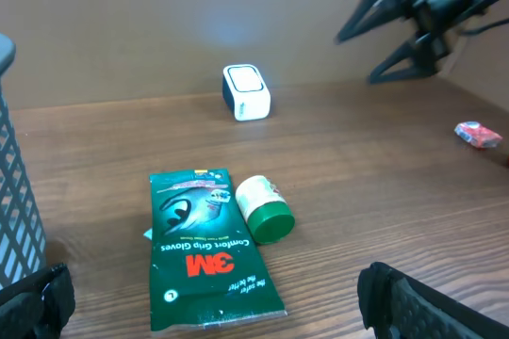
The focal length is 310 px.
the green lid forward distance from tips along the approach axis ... 276 millimeters
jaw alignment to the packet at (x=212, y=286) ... 9 millimeters left; 193 millimeters down
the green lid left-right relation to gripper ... right
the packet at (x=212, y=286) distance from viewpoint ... 339 millimeters
